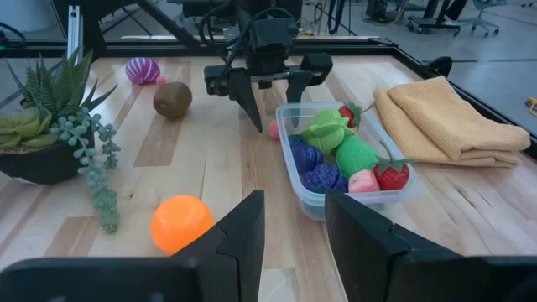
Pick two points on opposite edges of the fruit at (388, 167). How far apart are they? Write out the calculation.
True size ≈ 3.0 cm
Edges: (377, 164), (408, 175)
Size in pixels = √((408 − 377)² + (175 − 164)²) = 33 px
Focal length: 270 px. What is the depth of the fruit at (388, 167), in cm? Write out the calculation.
Distance from the camera = focal length × true size / size in pixels = 270 × 3.0 / 33 = 24.5 cm
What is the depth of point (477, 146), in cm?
32.8
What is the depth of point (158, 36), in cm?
71.8
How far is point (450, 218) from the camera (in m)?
0.285
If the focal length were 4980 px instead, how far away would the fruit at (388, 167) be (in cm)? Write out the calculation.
Distance from the camera = focal length × true size / size in pixels = 4980 × 3.0 / 33 = 452.7 cm
